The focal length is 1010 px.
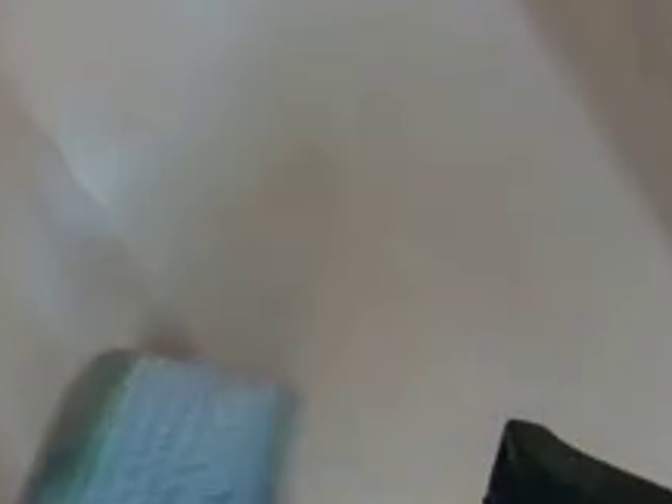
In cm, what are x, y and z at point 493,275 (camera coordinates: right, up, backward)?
(2.8, -0.5, -20.1)

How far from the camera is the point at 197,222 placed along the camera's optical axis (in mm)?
198

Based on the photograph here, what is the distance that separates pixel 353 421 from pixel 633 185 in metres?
0.07

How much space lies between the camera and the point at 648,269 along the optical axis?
0.662ft

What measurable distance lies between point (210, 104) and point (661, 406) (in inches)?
4.04

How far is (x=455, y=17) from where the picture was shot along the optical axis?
0.19 meters

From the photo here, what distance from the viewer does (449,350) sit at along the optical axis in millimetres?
203

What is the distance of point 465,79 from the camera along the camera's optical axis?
0.641 feet

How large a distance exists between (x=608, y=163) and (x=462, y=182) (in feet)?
0.08

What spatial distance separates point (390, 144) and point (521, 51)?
0.091ft

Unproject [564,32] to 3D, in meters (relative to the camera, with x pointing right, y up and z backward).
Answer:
(0.039, 0.039, -0.195)

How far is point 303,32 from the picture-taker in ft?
0.63

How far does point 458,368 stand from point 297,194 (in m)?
0.05

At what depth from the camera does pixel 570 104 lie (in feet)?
0.65

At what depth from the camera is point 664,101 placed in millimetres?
197

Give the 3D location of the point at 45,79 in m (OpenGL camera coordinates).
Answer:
(-0.057, 0.034, -0.193)

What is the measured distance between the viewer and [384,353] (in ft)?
0.67

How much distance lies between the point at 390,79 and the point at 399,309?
4.4 centimetres
